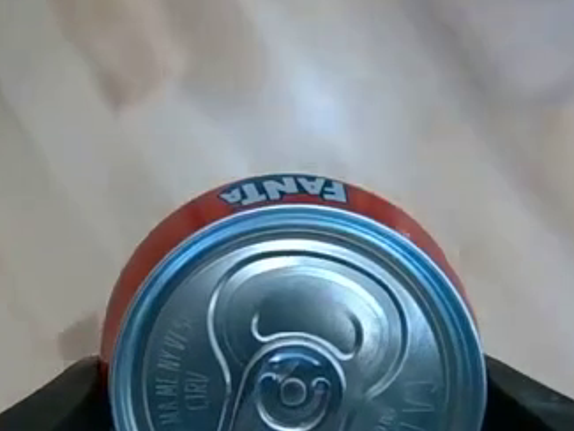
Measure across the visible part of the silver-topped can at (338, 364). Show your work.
Actual span ~ 5.4 cm
Opposite edges: (111, 405), (478, 339)
Span in the image = sqrt((478 - 111)**2 + (405 - 339)**2) = 373 px
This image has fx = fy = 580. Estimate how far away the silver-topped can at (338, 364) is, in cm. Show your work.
Distance from the camera = focal length * actual span / span in the image = 580 * 5.4 / 373 = 8.4 cm
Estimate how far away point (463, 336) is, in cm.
8.1
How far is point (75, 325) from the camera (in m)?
0.289
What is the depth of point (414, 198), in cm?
28.3
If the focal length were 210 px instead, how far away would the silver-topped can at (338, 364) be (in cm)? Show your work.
Distance from the camera = focal length * actual span / span in the image = 210 * 5.4 / 373 = 3.0 cm
